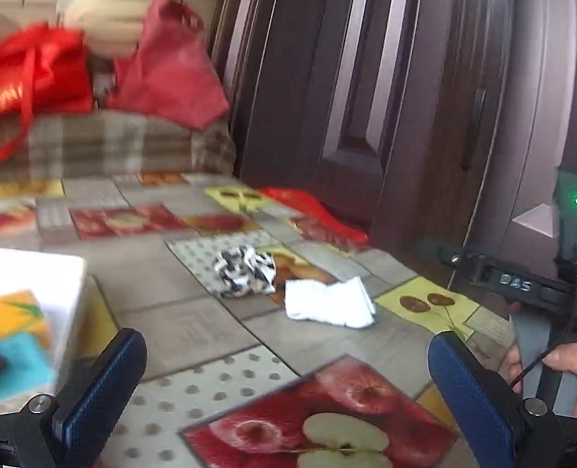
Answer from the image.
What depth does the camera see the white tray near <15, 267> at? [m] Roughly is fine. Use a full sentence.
From the lens, the white tray near <15, 267> is about 0.23 metres away.
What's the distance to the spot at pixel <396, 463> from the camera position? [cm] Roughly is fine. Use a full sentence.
The spot at pixel <396, 463> lies at roughly 18 centimetres from the camera.
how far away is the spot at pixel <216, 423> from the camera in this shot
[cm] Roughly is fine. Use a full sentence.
From where the picture was taken, the spot at pixel <216, 423> is about 19 centimetres away.
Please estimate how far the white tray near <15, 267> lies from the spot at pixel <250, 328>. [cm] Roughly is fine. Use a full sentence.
The white tray near <15, 267> and the spot at pixel <250, 328> are 22 centimetres apart.
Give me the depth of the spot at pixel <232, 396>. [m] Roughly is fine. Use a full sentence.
Relative to the camera, the spot at pixel <232, 396> sits at a depth of 0.21 metres.
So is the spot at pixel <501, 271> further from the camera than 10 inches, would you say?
no
